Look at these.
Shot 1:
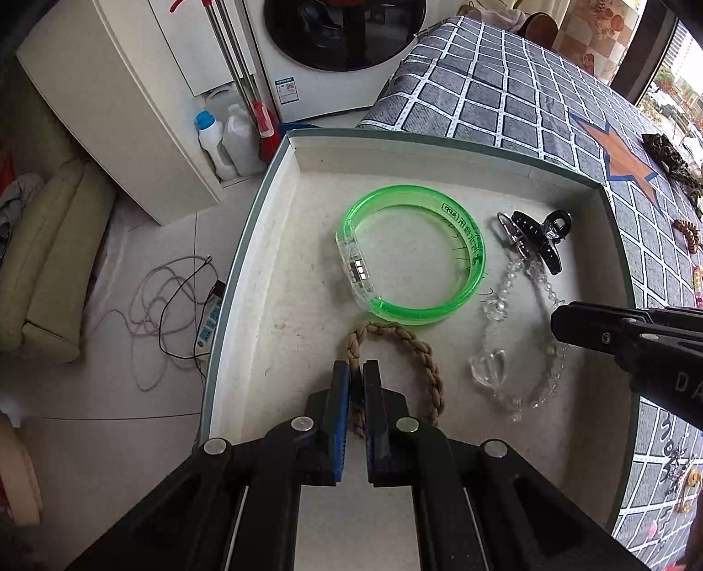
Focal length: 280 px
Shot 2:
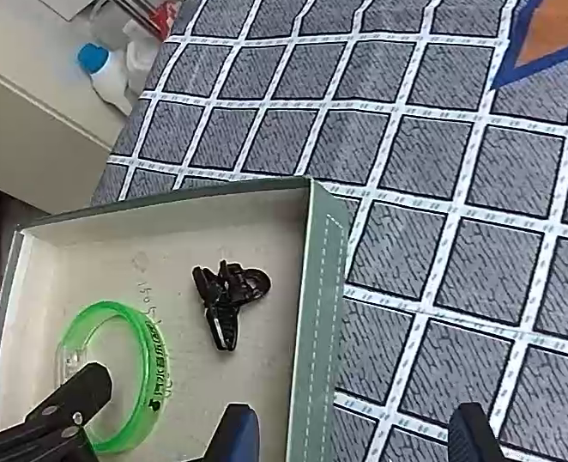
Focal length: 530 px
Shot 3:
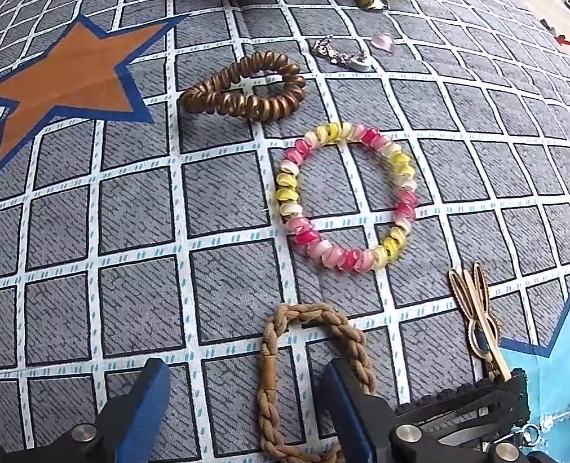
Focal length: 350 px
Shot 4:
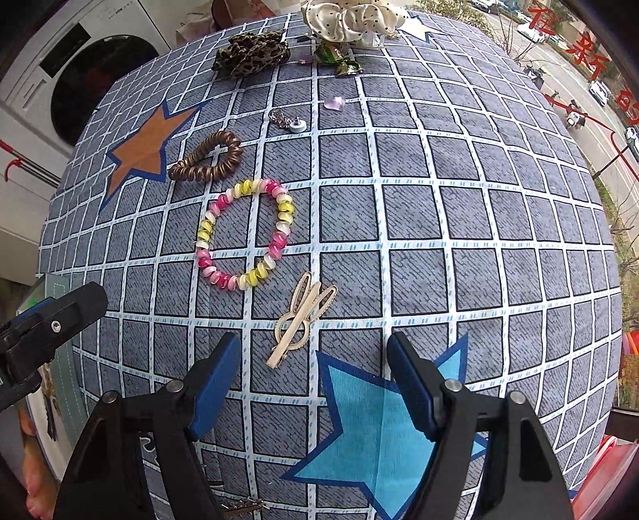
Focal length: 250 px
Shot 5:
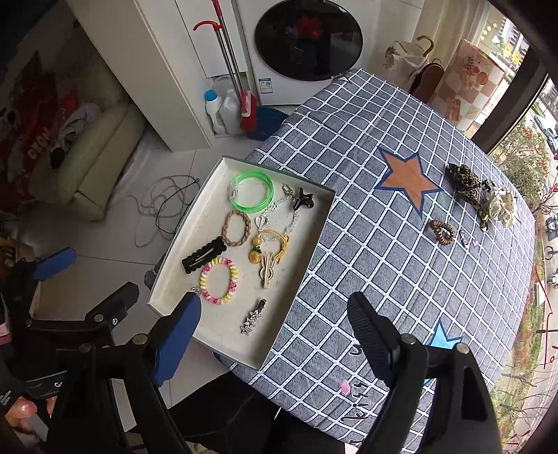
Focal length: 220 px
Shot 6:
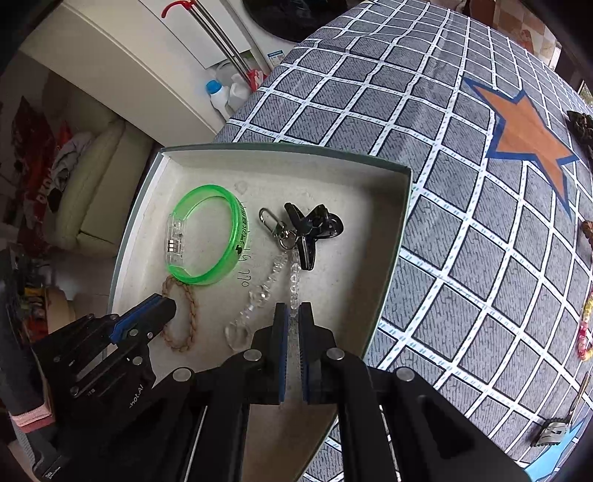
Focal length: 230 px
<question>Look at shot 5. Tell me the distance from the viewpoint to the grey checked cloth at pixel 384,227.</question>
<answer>32.8 cm</answer>
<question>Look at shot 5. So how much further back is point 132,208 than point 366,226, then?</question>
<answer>73.4 cm</answer>
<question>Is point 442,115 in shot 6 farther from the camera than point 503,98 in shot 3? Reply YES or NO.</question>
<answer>NO</answer>
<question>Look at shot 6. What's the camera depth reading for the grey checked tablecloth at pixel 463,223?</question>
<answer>11.4 cm</answer>
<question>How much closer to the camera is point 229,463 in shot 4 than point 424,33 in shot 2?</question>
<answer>12.4 cm</answer>
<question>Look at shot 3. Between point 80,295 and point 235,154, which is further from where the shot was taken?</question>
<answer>Point 235,154</answer>
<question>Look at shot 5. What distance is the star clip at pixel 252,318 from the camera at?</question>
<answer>30.2 cm</answer>
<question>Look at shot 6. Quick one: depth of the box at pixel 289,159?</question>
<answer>13.7 cm</answer>
